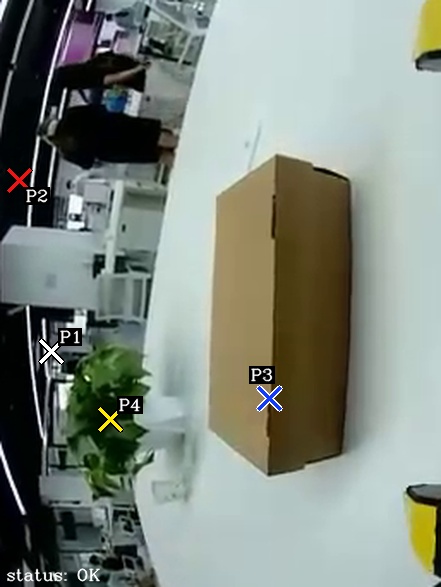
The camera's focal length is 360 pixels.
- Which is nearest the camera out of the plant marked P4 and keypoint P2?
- the plant marked P4
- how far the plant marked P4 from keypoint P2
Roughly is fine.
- 632 cm
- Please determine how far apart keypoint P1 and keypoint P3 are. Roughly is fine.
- 639 cm
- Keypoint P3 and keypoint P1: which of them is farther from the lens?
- keypoint P1
